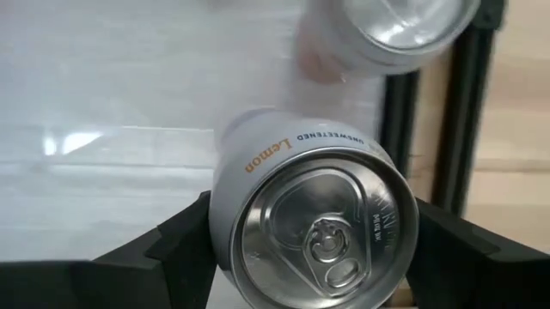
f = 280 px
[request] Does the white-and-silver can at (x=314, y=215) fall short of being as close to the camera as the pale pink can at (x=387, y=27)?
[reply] No
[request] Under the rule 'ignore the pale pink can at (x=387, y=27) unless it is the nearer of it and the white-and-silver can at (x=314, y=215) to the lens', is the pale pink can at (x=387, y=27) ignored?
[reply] Yes
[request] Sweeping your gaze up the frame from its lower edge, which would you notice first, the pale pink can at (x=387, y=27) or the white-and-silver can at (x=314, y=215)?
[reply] The white-and-silver can
